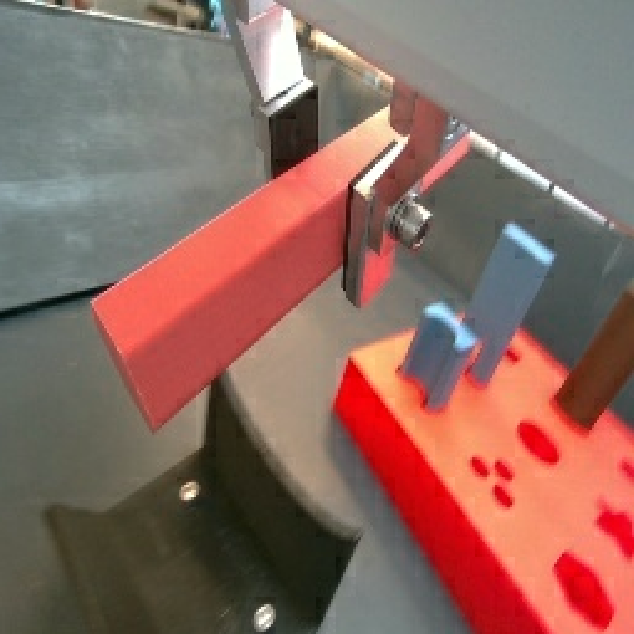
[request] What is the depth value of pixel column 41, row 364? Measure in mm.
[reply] 290 mm
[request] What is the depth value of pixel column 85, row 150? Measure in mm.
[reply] 360 mm
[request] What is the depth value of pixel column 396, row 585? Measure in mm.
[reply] 263 mm
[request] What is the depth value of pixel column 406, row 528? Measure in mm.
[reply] 294 mm
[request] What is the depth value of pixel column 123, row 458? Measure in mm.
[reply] 262 mm
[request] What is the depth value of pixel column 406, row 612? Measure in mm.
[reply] 253 mm
